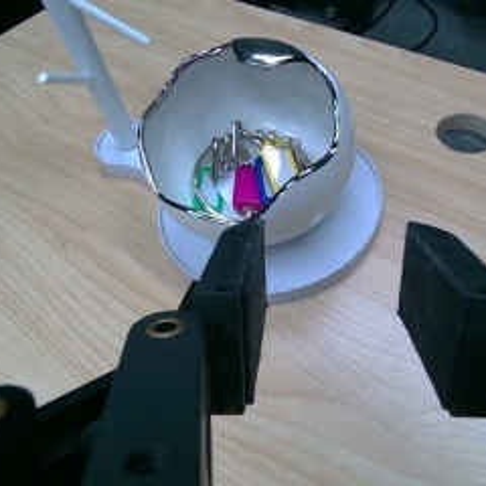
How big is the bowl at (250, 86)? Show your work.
Physical size ≈ 12.1 cm
Opposite edges: (198, 231), (300, 52)
Size in pixels = √((300 − 198)² + (231 − 52)²) = 206 px
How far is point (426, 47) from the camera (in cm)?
151.0
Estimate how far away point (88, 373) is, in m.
0.280
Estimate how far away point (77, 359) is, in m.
0.286
